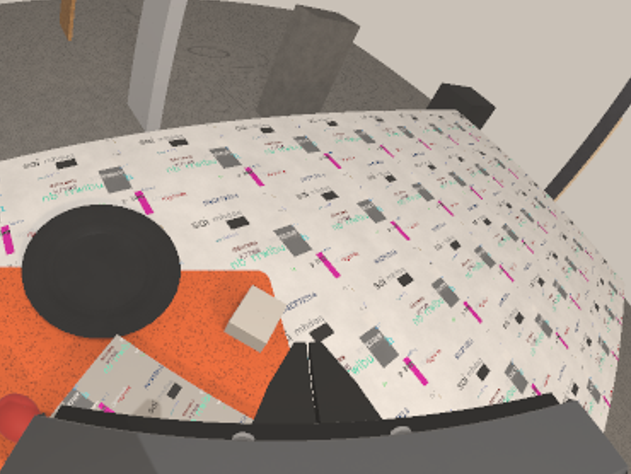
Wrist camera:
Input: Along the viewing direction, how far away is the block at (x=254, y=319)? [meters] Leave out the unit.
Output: 0.388
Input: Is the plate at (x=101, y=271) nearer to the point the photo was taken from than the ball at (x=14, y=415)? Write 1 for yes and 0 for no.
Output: 0
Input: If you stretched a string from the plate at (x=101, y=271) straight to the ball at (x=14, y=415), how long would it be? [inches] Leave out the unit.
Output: 7.4
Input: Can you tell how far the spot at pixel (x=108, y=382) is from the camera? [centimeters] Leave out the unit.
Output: 27.9
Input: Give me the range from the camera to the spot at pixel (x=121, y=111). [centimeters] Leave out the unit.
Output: 199.9
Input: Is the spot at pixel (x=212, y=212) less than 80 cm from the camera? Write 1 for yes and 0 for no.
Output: 1
